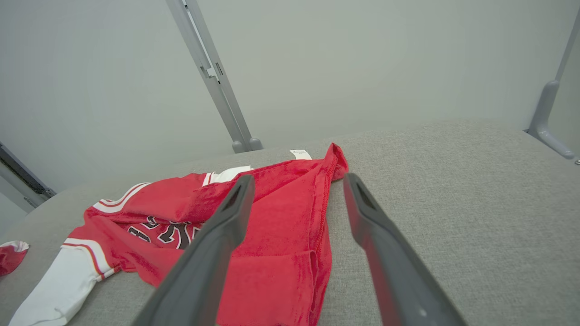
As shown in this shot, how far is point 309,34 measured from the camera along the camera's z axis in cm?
60.3

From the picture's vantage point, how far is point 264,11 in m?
0.581

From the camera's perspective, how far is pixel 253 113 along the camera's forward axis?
2.473ft

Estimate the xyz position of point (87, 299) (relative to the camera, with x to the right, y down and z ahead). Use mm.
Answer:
(-244, 165, 257)

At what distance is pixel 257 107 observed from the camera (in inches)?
29.15

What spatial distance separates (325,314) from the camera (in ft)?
0.616

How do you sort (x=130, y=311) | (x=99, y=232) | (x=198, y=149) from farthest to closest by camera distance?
(x=198, y=149)
(x=99, y=232)
(x=130, y=311)

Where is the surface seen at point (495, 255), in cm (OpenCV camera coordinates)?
(18.2, 8.2, 19.1)

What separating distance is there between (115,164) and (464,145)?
1.168m

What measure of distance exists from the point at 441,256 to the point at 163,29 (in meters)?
0.802

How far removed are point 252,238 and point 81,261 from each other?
0.250 metres

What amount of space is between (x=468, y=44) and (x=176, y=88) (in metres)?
0.867

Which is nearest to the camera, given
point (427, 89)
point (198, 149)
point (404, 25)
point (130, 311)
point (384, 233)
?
point (384, 233)

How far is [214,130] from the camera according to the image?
0.806 m

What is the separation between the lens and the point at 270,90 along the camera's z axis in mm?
702

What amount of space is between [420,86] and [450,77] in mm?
82

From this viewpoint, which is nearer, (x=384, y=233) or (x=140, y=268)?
(x=384, y=233)

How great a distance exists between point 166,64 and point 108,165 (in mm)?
576

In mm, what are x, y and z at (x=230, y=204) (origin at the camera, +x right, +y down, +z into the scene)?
(-24, 17, 89)

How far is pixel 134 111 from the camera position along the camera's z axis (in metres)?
0.783

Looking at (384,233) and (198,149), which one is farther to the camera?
(198,149)

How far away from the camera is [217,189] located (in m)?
0.262

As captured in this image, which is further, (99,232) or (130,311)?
(99,232)
